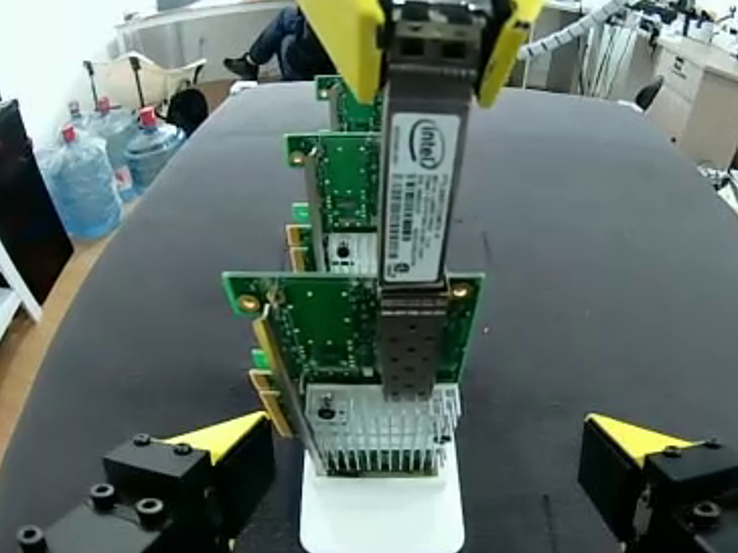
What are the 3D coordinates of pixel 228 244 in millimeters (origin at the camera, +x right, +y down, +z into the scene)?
(-120, -27, 349)

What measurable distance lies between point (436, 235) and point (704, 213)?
475 mm

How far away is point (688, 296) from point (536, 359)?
167 millimetres

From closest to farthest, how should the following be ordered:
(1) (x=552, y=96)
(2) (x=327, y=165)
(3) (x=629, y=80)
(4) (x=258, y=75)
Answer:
(2) (x=327, y=165), (1) (x=552, y=96), (3) (x=629, y=80), (4) (x=258, y=75)

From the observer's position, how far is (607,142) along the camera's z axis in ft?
1.605

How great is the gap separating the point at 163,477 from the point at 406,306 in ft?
0.203

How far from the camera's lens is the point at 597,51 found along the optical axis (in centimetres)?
203.1

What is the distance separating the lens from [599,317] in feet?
0.913

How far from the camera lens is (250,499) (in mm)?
96

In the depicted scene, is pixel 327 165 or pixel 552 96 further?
pixel 552 96

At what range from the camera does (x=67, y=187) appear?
1415mm

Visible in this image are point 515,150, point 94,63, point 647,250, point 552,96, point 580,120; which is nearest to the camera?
point 647,250

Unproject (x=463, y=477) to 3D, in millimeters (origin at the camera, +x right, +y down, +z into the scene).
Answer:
(47, 106, 204)

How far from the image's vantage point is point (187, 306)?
297 mm

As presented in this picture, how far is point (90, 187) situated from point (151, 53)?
5.337 feet

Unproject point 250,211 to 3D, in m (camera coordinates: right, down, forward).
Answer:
(-0.111, -0.059, 0.382)

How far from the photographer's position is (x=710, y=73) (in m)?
1.252

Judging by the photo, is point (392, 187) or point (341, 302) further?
point (341, 302)

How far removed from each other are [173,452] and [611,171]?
510 mm

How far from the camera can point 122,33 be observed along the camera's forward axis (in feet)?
6.884

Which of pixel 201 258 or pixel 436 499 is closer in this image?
pixel 436 499

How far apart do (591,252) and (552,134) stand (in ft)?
0.795

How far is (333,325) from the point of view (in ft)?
0.382
